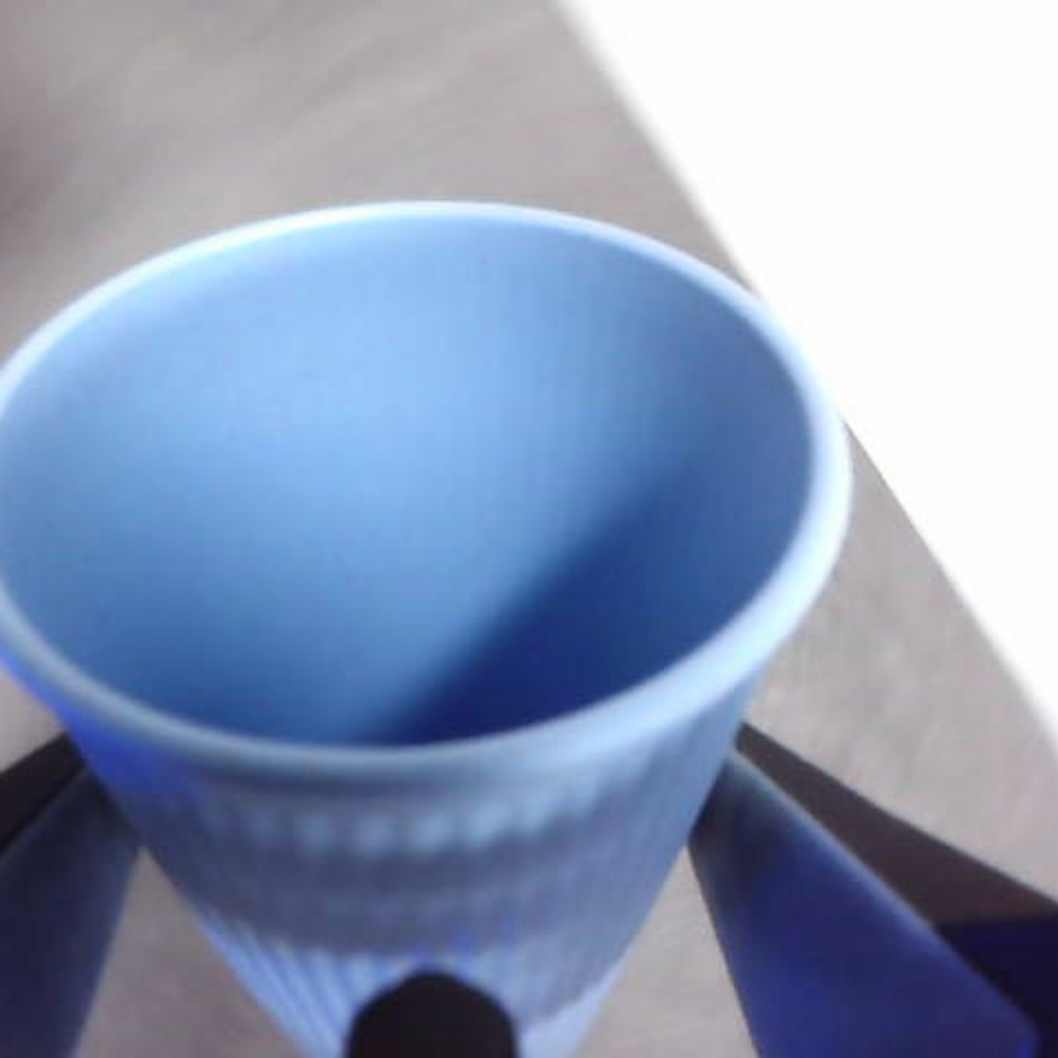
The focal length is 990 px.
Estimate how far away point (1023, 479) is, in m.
0.671
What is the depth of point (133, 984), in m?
0.267
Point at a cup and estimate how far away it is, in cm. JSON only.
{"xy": [400, 594], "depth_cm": 13.9}
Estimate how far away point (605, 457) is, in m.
0.115
